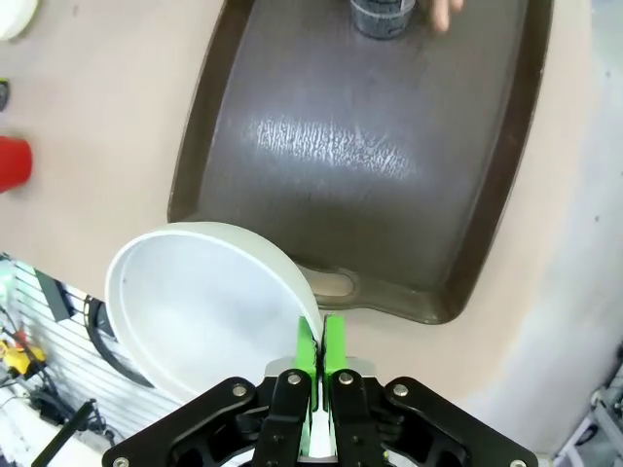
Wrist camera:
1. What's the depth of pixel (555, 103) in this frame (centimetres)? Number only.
26.5
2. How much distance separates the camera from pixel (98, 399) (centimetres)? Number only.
64.0
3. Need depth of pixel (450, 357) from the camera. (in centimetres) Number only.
33.9
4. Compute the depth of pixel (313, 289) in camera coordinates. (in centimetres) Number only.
32.2
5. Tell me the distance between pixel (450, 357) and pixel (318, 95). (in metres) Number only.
0.288
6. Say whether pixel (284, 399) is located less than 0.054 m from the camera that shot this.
no
